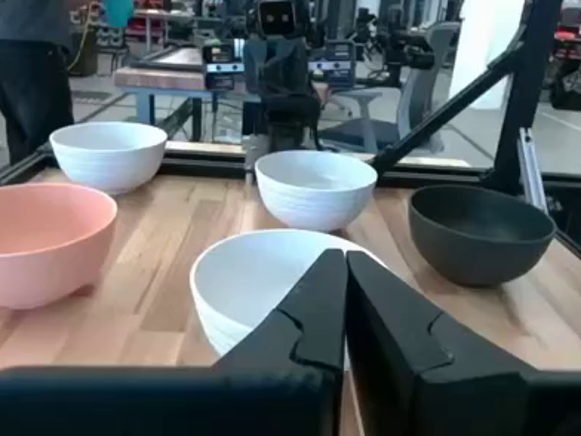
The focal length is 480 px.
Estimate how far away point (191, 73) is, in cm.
181.6
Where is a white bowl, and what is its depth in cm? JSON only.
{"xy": [108, 152], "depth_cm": 59.9}
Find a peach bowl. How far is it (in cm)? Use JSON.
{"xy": [14, 239], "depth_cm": 46.7}
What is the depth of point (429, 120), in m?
0.762
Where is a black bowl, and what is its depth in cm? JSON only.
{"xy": [475, 215], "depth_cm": 57.8}
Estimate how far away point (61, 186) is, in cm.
48.0
